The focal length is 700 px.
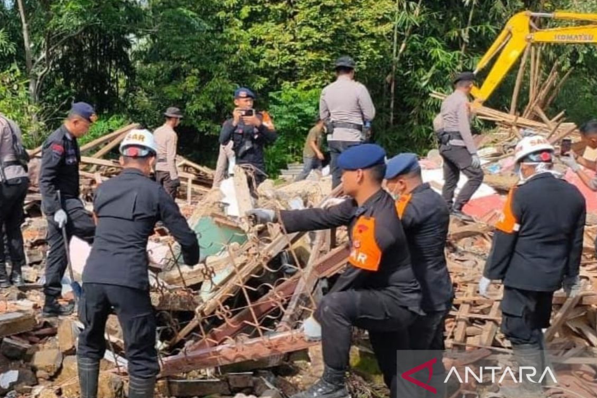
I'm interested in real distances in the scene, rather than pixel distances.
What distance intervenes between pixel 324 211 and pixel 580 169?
3.35 m

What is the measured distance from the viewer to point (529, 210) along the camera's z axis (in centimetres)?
413

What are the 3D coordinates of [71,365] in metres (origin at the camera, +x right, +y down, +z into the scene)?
(-1.58, 1.15, 4.88)

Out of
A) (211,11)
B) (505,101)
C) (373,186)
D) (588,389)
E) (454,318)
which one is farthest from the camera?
(505,101)

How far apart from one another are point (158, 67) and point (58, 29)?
2.52 m

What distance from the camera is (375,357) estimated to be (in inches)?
198

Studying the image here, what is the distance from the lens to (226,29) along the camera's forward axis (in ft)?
50.3

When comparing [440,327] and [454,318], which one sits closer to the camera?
[440,327]

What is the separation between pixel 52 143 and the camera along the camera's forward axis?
5.31 metres

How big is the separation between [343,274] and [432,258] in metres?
0.60

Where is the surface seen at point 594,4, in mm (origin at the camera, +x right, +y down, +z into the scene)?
(7414, -4874, 17513)

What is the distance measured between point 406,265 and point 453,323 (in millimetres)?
2089

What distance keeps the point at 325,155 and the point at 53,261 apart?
719 cm

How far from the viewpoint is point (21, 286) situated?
21.1ft

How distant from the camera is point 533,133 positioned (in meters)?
11.1

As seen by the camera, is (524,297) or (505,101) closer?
(524,297)

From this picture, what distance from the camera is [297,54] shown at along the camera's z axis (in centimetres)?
1528

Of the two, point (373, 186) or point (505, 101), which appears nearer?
point (373, 186)

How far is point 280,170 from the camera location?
600 inches

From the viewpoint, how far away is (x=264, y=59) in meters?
15.3

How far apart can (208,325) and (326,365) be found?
153cm

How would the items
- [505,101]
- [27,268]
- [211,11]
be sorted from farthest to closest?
1. [505,101]
2. [211,11]
3. [27,268]

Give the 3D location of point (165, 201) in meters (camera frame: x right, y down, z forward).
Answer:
(-0.76, 0.01, 4.01)
